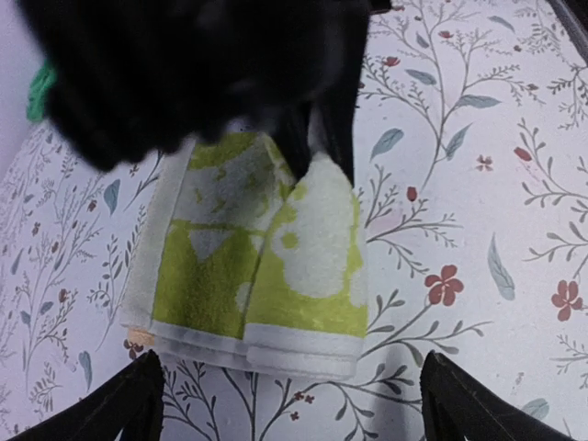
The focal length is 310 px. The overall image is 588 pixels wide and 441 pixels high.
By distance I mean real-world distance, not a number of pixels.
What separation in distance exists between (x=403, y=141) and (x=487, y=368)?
12.2cm

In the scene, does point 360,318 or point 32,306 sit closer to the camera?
point 360,318

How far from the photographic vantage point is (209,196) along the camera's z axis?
0.163m

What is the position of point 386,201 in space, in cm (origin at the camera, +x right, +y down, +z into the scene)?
(4.7, -0.7, 15.0)

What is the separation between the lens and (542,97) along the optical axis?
145mm

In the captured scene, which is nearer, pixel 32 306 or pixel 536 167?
pixel 536 167

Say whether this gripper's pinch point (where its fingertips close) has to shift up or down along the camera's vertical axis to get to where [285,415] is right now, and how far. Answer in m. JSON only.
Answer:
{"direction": "down", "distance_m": 0.037}

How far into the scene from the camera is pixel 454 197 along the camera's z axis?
139 mm

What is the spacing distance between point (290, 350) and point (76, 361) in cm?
17.4

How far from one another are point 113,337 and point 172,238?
0.081 meters

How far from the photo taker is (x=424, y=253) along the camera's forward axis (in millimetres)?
133

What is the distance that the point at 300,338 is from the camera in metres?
0.091

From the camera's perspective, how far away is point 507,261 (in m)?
0.119

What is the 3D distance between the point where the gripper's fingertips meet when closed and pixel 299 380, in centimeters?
3.8

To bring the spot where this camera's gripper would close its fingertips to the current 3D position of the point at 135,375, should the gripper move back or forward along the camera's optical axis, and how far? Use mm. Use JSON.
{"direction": "back", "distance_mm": 18}

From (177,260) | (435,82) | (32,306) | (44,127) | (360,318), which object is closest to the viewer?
(360,318)

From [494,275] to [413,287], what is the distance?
0.039 meters

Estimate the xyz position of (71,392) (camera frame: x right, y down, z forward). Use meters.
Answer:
(-0.151, 0.121, 0.155)

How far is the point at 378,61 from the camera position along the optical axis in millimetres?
196

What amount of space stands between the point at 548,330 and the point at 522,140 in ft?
0.335

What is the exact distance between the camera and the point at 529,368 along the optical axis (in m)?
0.095

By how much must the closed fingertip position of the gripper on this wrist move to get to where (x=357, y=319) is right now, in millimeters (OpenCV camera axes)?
(22, -17, 6)

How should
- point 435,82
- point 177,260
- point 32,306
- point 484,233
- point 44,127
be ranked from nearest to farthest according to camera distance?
point 484,233 → point 177,260 → point 435,82 → point 32,306 → point 44,127

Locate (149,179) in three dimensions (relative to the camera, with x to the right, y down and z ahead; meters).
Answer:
(-0.104, -0.027, 0.212)

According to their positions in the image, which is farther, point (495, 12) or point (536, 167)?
point (495, 12)

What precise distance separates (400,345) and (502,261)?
0.198 ft

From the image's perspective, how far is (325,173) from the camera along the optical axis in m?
0.119
